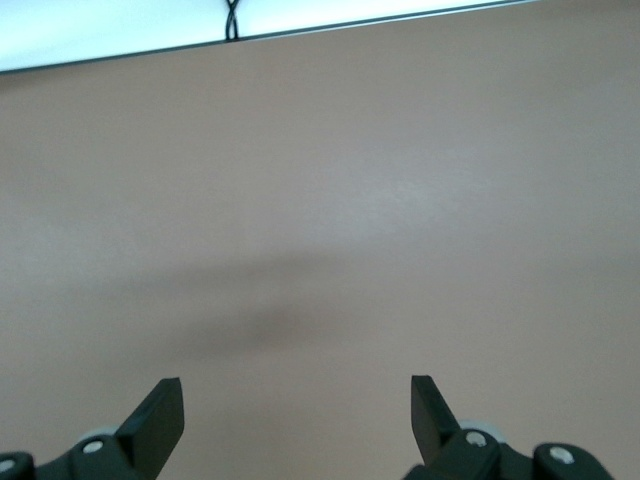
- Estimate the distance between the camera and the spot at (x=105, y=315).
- 21.0 inches
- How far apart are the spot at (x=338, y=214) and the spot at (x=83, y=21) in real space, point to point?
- 17.1 inches
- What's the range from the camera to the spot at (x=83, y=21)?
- 20.5 inches
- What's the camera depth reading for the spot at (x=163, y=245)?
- 20.8 inches
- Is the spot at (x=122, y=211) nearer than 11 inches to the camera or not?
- No
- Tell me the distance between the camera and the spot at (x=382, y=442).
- 20.7 inches
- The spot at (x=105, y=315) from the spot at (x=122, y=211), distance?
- 5.8 inches
